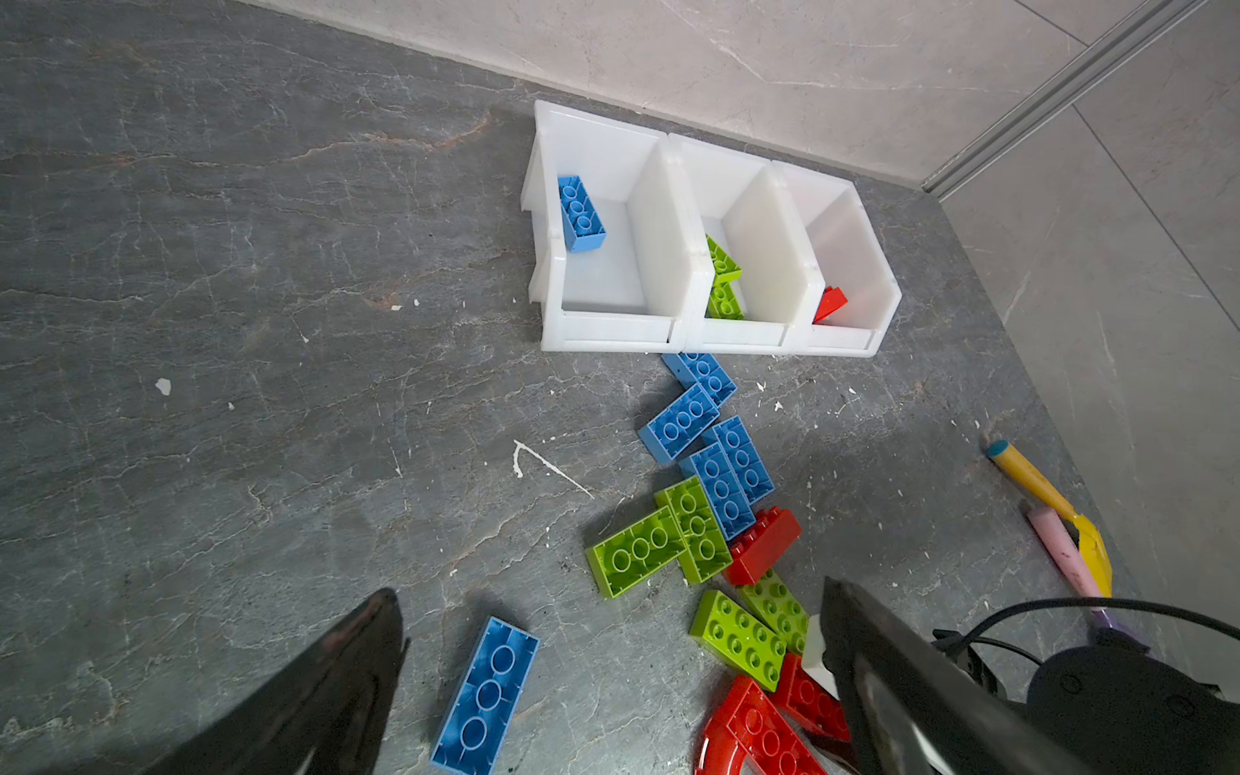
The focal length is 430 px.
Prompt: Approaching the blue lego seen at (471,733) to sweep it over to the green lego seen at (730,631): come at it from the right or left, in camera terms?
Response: left

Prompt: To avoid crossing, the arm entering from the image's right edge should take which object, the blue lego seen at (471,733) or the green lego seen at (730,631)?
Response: the green lego

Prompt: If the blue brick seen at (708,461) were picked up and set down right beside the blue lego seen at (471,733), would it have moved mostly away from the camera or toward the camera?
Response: toward the camera

